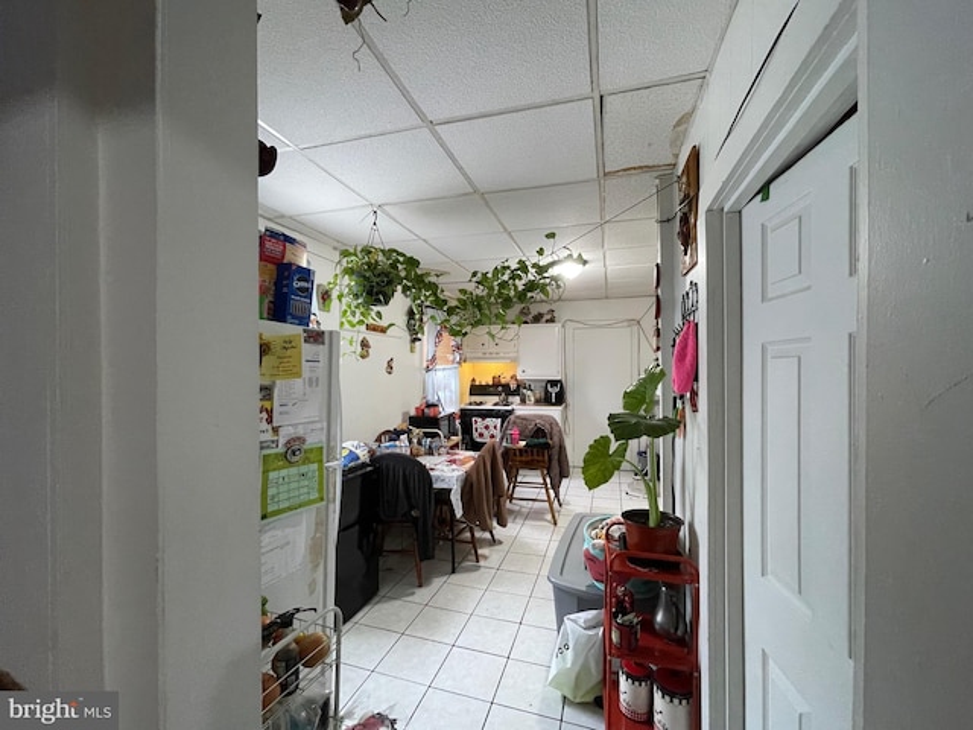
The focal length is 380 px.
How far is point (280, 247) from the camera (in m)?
1.138
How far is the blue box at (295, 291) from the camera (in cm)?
118.3
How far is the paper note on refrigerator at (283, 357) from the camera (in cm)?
110.9
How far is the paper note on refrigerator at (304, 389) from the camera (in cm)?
129.4
